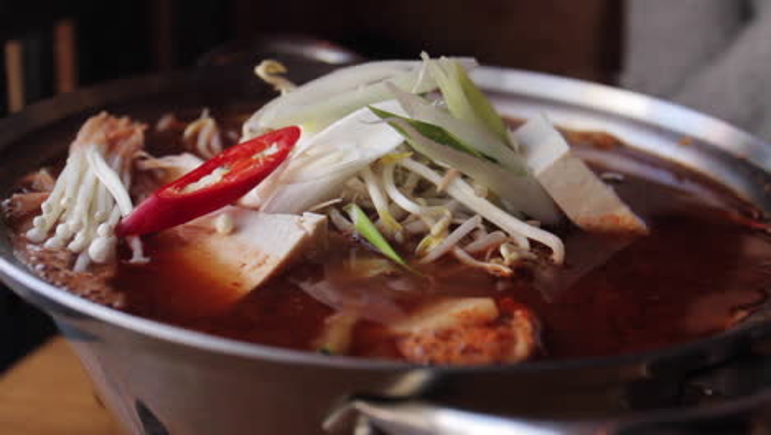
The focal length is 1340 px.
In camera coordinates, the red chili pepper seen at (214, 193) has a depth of 40.3 cm.
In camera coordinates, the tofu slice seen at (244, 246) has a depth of 39.6 cm.
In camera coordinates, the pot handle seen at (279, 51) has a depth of 57.0 cm.
